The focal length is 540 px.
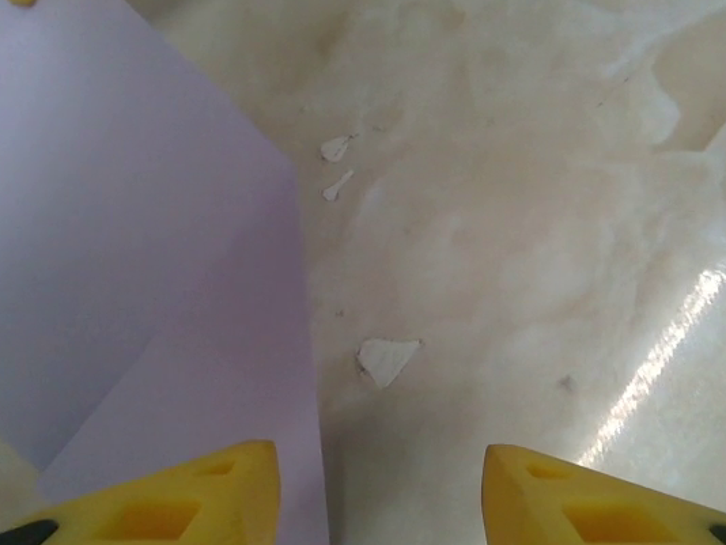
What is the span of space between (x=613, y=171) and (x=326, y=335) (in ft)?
0.275

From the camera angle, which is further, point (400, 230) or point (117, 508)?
point (400, 230)

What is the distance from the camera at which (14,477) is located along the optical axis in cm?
15.0

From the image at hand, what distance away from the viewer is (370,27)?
0.474ft

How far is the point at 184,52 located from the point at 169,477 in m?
0.120

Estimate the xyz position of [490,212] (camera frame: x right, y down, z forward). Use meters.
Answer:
(0.033, -0.015, 0.136)

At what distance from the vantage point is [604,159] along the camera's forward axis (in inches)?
5.24

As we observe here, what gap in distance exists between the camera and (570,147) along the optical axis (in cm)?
13.5

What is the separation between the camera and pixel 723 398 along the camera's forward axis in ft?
0.409

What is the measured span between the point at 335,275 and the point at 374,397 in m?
0.033

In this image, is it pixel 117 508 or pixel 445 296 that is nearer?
pixel 117 508

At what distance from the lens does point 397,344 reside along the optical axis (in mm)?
137

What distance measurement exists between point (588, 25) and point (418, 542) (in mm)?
139

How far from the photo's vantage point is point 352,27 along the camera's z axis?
0.145m

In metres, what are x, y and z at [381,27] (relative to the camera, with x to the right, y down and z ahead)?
(0.005, -0.066, 0.144)

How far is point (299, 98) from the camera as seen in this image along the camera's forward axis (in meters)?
0.146

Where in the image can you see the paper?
(127,216)
